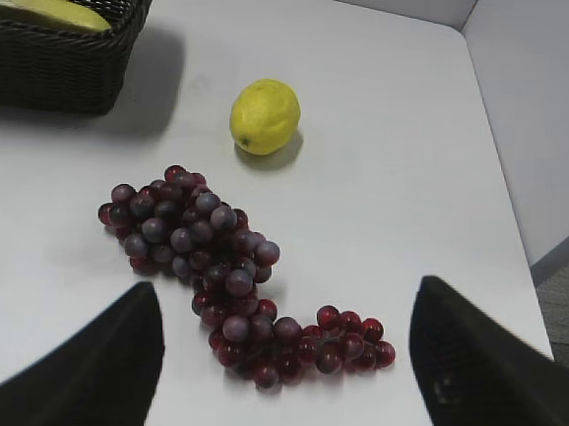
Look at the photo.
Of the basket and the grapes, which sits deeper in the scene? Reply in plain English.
In this photo, of the basket and the grapes, the more distant one is the basket.
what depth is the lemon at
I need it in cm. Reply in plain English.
The range from the camera to the lemon is 40.0 centimetres.
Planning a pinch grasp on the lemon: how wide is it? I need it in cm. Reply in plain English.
From the image, the width of the lemon is estimated at 5.8 centimetres.
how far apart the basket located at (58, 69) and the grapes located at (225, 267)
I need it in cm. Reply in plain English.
The distance from the basket to the grapes is 21.3 centimetres.
